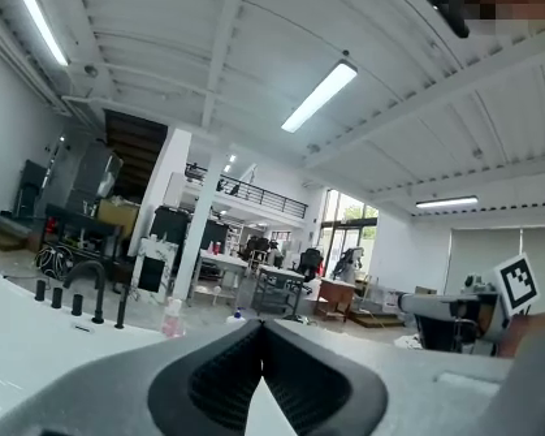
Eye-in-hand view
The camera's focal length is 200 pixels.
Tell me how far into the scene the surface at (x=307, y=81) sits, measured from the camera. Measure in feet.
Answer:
6.4 feet
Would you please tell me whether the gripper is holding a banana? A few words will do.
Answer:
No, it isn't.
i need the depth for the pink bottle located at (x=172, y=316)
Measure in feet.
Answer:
2.4 feet
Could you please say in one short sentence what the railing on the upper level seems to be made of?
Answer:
The railing seems to be made of dark metal.
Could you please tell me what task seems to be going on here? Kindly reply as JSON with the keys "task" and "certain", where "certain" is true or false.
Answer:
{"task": "a gripper is being held or moved near a white basin with a black faucet, but the exact task is unclear", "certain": false}
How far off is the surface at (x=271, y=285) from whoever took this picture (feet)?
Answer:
11.8 feet
